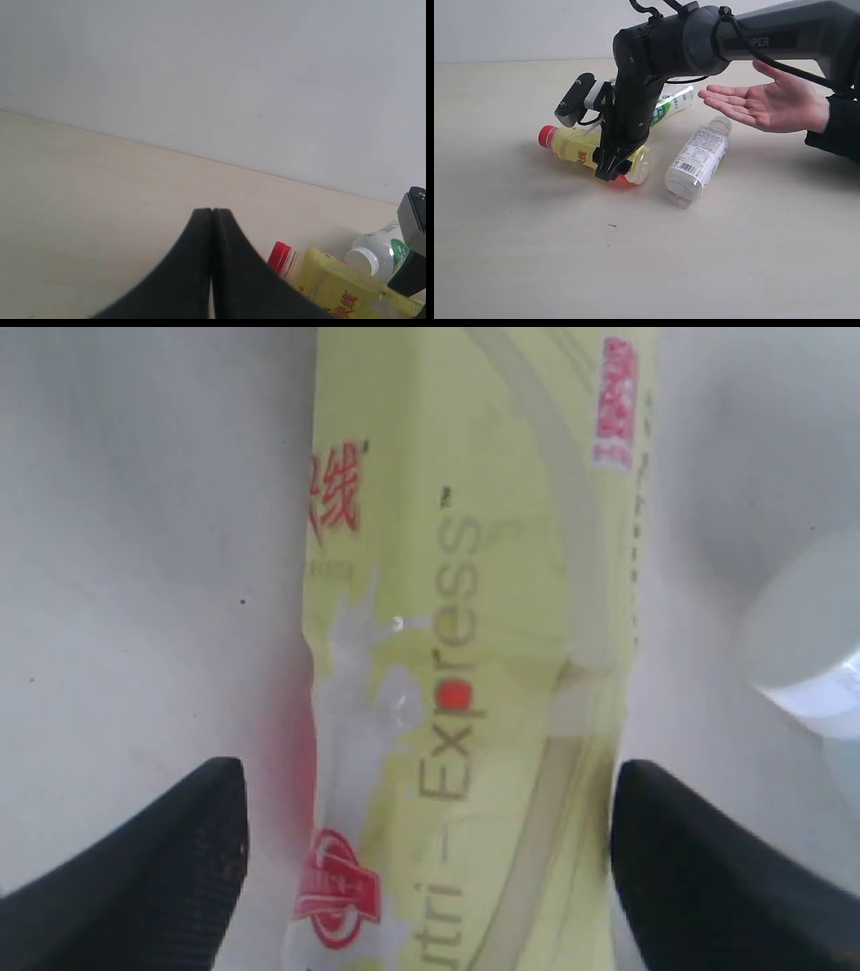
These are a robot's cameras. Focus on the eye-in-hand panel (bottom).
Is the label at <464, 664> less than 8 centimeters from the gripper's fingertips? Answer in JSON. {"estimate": true}
